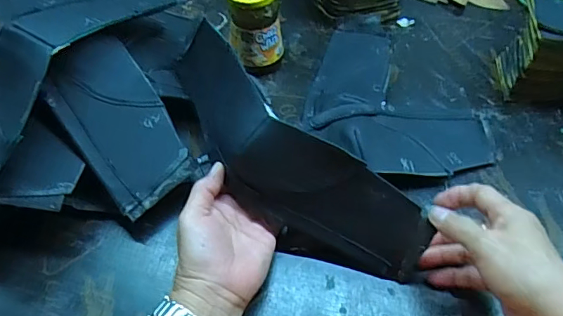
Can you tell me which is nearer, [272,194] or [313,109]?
[272,194]

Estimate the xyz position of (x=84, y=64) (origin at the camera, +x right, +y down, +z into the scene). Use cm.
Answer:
(-17.9, -8.5, 42.2)

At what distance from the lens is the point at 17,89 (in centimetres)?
38.0

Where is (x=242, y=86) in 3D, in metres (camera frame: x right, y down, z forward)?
(-0.032, -0.060, 0.388)

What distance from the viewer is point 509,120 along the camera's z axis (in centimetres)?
50.9

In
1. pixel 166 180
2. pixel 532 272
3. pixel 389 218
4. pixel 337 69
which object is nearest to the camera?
pixel 532 272

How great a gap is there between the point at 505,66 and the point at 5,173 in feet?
1.75

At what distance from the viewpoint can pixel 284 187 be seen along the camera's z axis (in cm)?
38.1

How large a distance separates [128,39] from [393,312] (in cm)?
36.5

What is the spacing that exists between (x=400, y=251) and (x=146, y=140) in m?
0.25

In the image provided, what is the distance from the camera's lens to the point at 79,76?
1.374 ft

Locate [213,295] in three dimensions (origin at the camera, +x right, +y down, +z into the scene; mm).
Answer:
(-51, 103, 346)

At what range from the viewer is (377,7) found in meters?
0.61

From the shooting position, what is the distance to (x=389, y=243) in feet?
1.26

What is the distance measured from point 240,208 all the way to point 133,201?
96 mm

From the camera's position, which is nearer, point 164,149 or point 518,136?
point 164,149

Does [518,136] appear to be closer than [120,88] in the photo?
No

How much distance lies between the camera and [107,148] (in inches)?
16.48

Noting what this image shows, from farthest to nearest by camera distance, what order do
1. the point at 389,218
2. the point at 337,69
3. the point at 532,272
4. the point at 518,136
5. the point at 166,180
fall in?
the point at 337,69 → the point at 518,136 → the point at 166,180 → the point at 389,218 → the point at 532,272

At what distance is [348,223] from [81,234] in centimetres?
24.5

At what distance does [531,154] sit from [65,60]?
46.6 centimetres

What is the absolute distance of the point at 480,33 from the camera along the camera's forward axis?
0.60m

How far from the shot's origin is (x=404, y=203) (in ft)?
1.21
